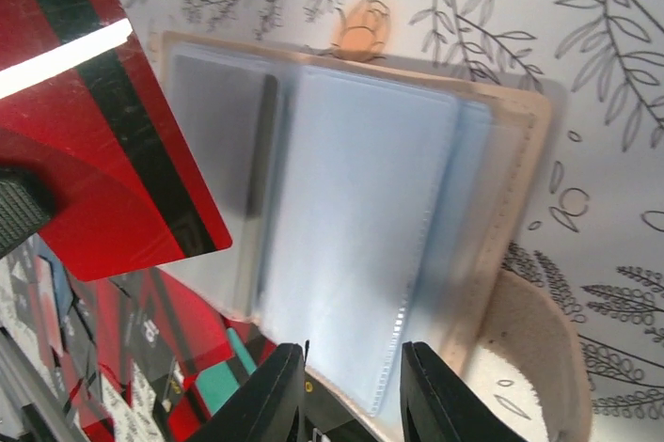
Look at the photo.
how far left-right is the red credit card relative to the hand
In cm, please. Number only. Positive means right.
-7.4
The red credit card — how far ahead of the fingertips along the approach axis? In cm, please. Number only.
3.5
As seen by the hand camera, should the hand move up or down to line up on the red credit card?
up
